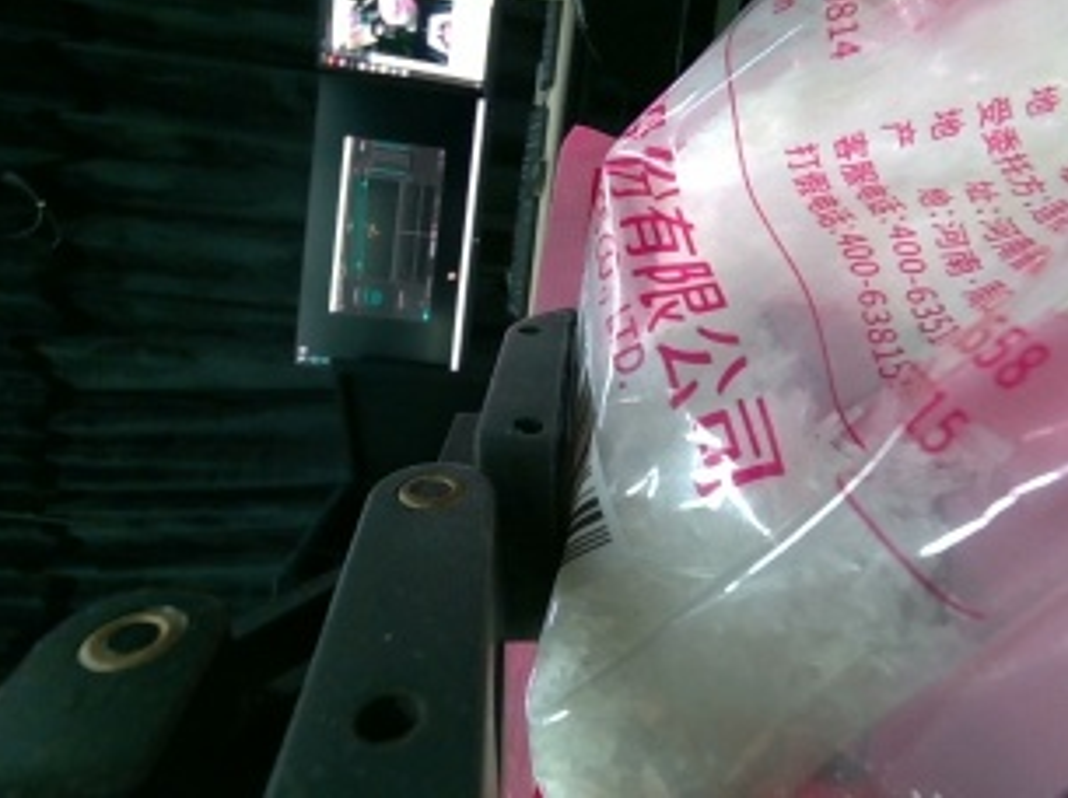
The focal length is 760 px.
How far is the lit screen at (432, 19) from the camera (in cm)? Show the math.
True span ~ 33.6 cm
Edge pixels: (328, 15), (489, 22)
Span in the image = sqrt((489 - 328)**2 + (22 - 15)**2) = 161 px
Distance from the camera = focal length * true span / span in the image = 760 * 33.6 / 161 = 158.6 cm
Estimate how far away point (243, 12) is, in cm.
181.5
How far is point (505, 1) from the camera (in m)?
1.57
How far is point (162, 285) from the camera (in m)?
1.93
